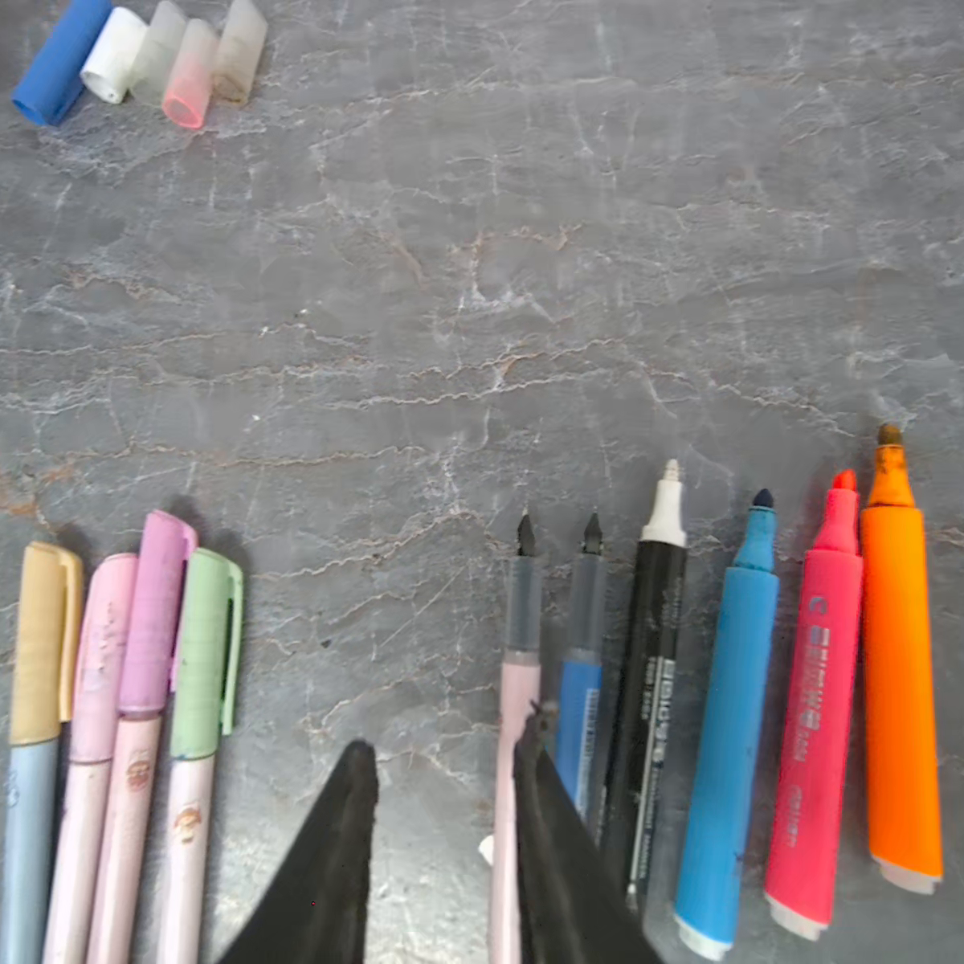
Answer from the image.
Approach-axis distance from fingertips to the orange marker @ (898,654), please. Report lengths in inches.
To be level with the orange marker @ (898,654), the gripper must still advance 2 inches.
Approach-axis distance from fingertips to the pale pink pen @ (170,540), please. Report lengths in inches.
To be level with the pale pink pen @ (170,540), the gripper must still advance 3 inches.
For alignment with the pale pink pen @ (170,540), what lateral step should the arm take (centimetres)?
The side offset from the fingertips to the pale pink pen @ (170,540) works out to 8 centimetres to the left.
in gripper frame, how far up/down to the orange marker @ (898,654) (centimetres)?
For the arm to point straight at the orange marker @ (898,654), its up/down shift in the gripper frame is 3 centimetres down.
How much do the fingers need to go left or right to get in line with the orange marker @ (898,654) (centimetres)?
The left/right gap between the gripper fingers and the orange marker @ (898,654) measures 13 centimetres to the right.
